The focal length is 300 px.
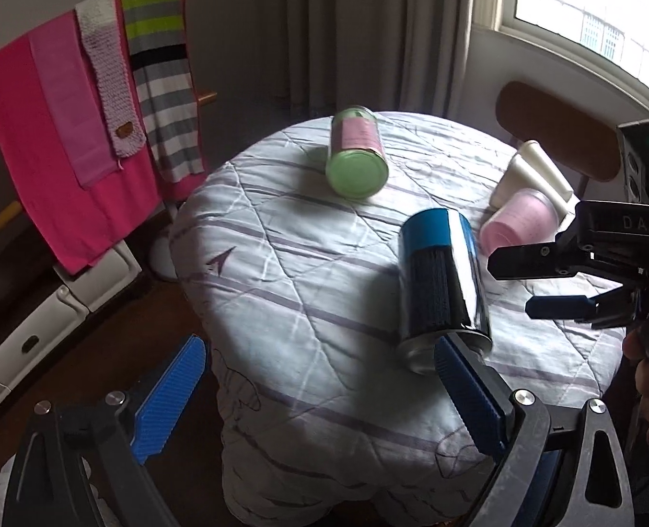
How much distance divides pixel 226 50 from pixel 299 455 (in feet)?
4.53

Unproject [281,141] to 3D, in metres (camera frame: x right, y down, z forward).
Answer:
(-0.063, -0.180, 0.407)

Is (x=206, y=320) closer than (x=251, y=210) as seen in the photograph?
Yes

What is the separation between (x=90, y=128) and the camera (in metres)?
0.59

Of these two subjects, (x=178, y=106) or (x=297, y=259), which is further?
(x=178, y=106)

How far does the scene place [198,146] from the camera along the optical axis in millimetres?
926

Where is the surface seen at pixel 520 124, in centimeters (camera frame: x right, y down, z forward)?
(58.4, -40.3, 66.2)

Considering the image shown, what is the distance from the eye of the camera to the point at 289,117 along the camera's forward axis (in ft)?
4.27

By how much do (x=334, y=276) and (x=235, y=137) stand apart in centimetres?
127.9

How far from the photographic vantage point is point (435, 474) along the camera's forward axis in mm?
149

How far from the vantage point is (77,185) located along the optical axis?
2.063 feet

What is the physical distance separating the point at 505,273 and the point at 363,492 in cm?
19.1

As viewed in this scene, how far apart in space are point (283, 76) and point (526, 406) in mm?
1430

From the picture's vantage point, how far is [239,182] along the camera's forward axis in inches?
13.26

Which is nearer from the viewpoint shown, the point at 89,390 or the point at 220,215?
the point at 220,215

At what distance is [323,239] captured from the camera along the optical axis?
0.27 metres

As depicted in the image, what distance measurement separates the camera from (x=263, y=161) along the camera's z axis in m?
0.36

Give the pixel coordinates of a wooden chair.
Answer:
(559, 129)
